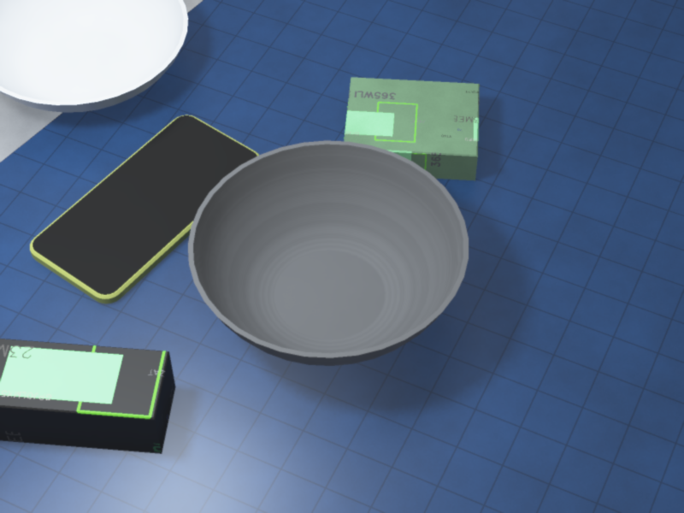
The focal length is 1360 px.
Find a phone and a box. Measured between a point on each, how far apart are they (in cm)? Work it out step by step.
Phone: at (138, 209), depth ≈ 87.9 cm
Box: at (418, 122), depth ≈ 90.4 cm
Offset in the image plane ≈ 19.1 cm
Depth offset = 90.4 - 87.9 = 2.5 cm
Distance = sqrt(offset in the image plane^2 + depth offset^2) = sqrt(19.1^2 + 2.5^2) = 19.3 cm
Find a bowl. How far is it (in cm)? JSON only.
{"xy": [86, 50], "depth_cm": 98.0}
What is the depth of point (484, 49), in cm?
98.5
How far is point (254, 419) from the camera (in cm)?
78.8
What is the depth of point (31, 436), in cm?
77.2
